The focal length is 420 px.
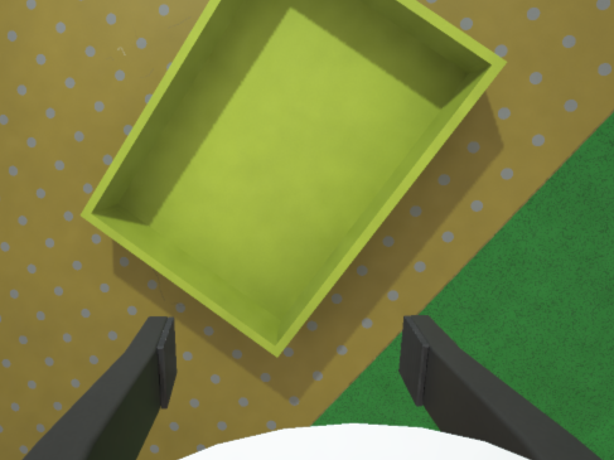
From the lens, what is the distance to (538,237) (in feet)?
3.077

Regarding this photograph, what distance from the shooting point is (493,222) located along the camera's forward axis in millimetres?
268

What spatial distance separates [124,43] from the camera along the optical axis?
0.246 metres

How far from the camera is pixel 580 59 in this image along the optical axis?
244 mm

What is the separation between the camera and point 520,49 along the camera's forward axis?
0.243 m

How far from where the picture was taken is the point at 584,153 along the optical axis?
89.4 cm

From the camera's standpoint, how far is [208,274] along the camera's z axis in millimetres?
271

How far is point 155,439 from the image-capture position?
0.312 meters

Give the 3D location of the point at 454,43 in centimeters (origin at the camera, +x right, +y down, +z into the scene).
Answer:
(7.4, -9.6, 21.4)

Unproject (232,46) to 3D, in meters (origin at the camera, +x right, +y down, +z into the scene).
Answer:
(-0.047, -0.114, 0.242)

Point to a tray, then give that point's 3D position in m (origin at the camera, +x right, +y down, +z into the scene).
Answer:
[286,130], at (-0.014, -0.063, 0.254)
